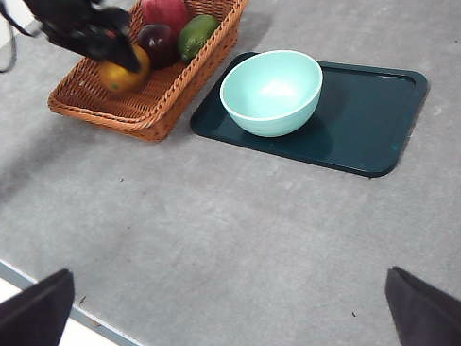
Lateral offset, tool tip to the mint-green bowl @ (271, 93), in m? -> right: 0.054 m
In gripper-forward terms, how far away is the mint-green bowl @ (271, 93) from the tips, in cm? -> ~44.3 cm
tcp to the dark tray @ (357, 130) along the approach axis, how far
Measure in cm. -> ~37.2 cm
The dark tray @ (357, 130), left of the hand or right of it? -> right
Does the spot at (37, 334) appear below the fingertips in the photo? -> yes
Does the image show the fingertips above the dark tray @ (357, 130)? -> no
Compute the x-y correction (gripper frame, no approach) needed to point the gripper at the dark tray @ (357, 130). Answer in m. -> right: 0.147 m / down: 0.053 m
